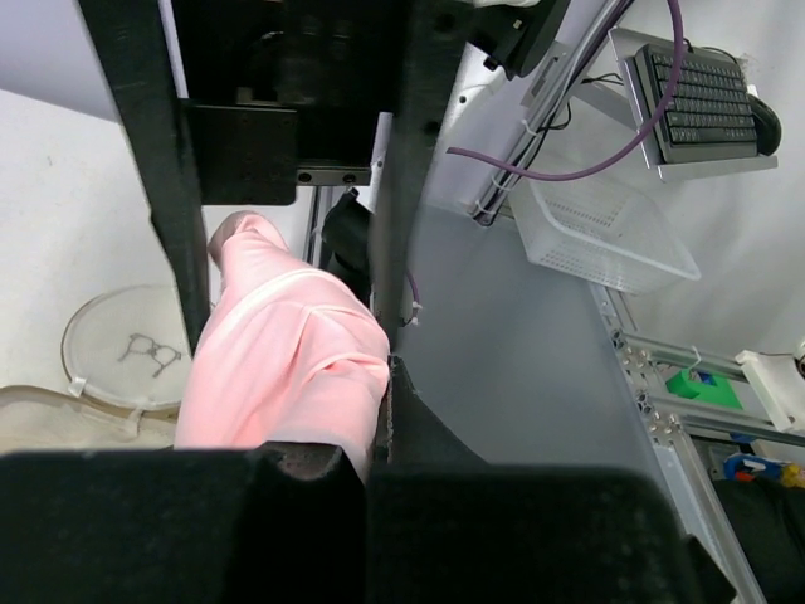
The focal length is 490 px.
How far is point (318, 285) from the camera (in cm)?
13.8
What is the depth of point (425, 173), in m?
0.17
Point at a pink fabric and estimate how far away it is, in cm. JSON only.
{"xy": [289, 364], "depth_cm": 11.9}
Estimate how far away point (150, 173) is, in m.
0.15
